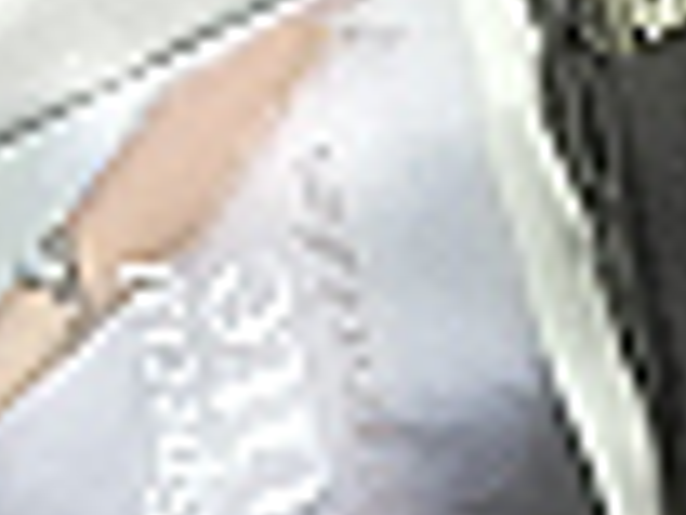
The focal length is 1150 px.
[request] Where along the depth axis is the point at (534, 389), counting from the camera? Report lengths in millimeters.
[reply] 179 millimeters
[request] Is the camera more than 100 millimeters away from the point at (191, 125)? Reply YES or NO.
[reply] YES
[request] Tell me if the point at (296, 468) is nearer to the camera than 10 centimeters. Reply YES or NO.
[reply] NO
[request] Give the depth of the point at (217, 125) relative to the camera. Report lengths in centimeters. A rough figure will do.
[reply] 22 centimeters
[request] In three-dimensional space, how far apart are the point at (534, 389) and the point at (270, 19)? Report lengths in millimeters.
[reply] 88 millimeters
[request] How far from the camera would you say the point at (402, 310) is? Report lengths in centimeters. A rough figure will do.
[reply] 19 centimeters
